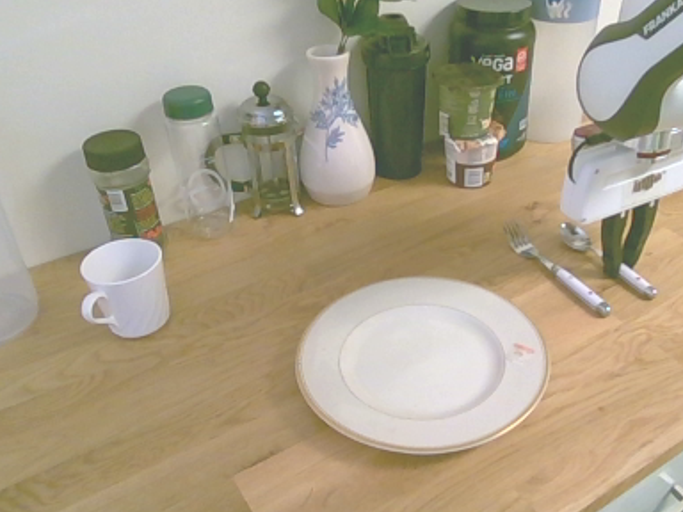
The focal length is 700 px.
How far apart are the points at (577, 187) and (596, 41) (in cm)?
17.3
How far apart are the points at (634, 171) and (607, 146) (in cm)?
4.8
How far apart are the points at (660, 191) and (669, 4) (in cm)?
30.9
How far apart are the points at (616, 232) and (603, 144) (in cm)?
11.5
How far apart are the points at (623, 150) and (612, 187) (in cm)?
4.1
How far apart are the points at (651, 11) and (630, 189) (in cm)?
26.0
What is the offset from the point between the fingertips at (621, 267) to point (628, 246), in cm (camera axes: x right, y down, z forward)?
0.8, -2.6, -0.3
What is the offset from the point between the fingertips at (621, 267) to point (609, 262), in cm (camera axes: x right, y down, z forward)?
-2.2, -0.6, -2.1
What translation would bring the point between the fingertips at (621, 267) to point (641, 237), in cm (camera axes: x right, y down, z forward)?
1.5, -3.6, -2.6
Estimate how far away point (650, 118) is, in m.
0.58
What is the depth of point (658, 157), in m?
0.74
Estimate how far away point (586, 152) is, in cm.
72.2
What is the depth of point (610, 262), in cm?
82.8
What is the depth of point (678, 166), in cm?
78.5
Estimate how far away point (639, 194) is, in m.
0.77
